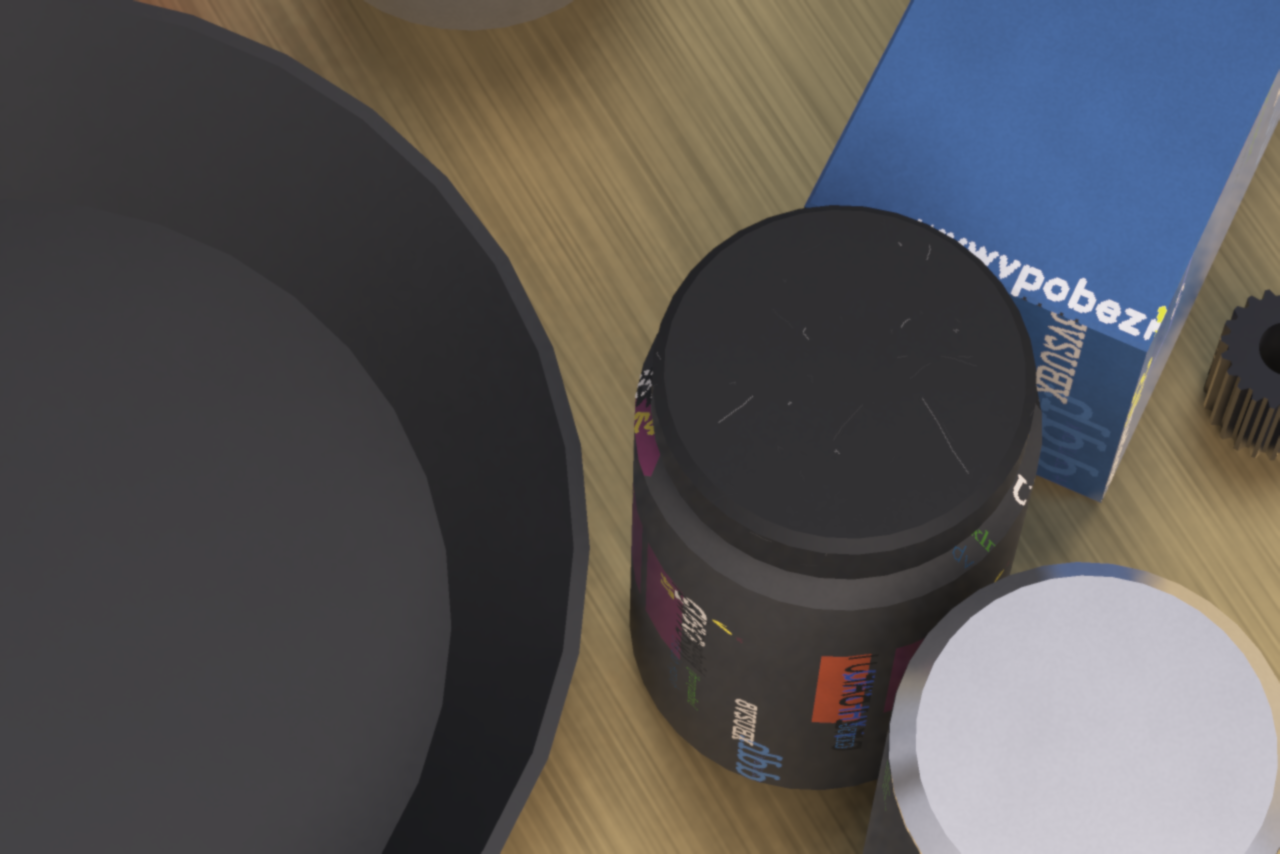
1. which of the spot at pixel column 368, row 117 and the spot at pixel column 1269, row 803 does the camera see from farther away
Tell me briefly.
The spot at pixel column 368, row 117.
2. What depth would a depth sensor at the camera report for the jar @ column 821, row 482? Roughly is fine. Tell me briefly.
Estimated at 64 centimeters.
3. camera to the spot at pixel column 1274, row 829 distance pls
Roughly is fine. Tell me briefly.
The depth is 62 centimeters.
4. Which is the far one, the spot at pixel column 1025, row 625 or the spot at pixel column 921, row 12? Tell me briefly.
I think the spot at pixel column 921, row 12.
